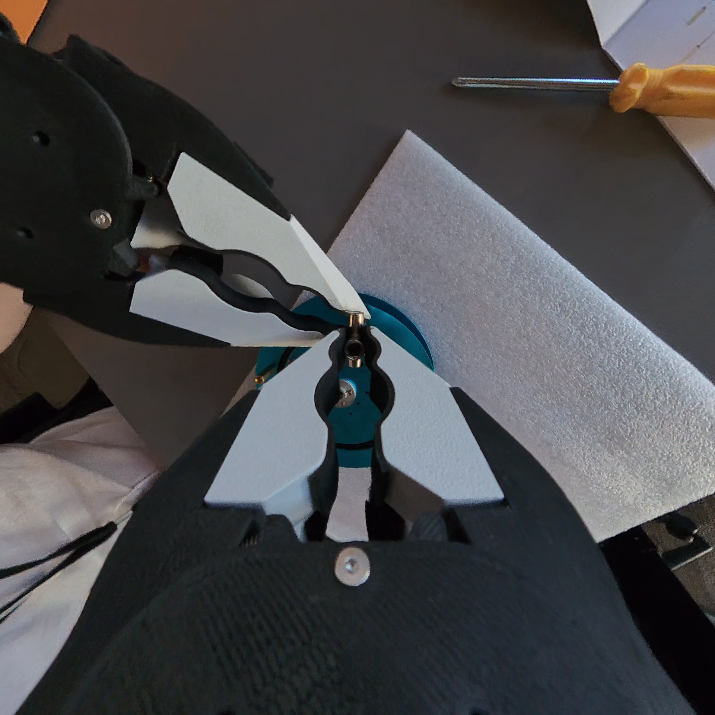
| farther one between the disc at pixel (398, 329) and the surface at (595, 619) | the disc at pixel (398, 329) |
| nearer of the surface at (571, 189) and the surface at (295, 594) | the surface at (295, 594) |
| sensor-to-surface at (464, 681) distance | 3.9cm |
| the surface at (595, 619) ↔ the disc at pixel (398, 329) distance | 14.0cm |
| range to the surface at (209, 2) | 16.4cm |
